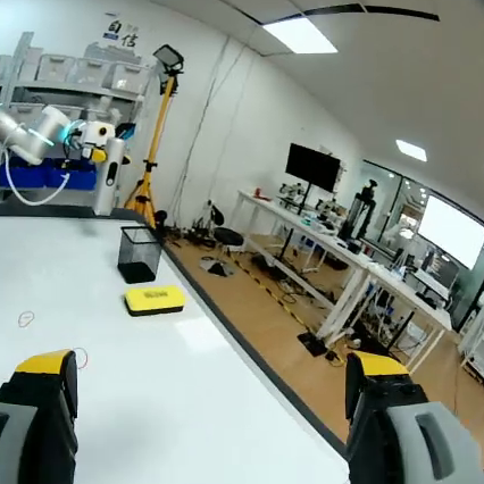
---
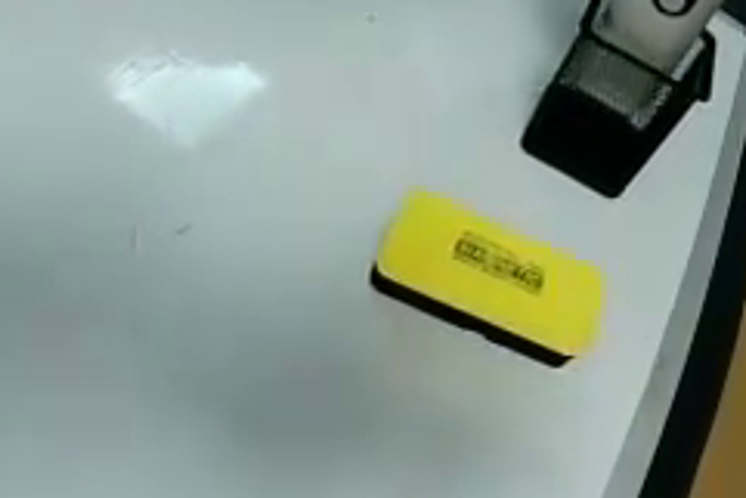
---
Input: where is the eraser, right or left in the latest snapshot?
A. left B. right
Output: B
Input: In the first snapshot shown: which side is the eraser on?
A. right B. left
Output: B
